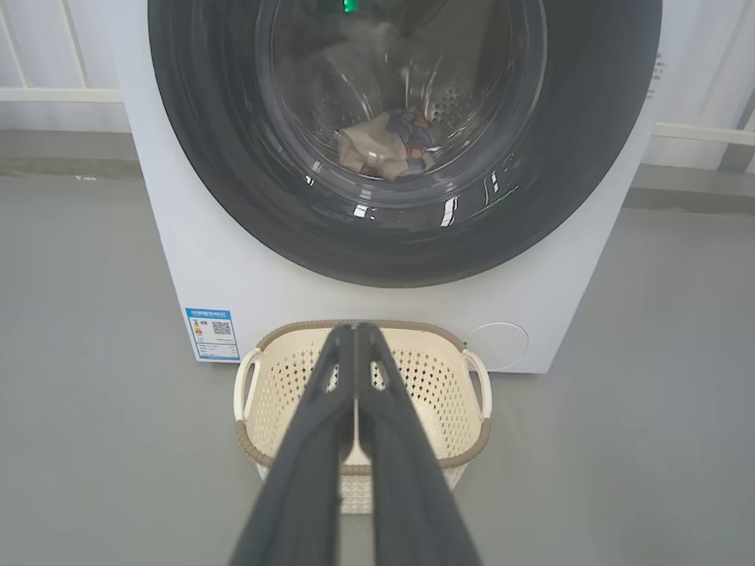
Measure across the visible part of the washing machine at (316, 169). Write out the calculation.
Actual span: about 55.8 cm
Edges: (142, 169), (636, 169)
Span in the image = 636 - 142 = 494 px
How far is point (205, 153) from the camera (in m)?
0.419
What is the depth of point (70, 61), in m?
0.991
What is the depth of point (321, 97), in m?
0.498
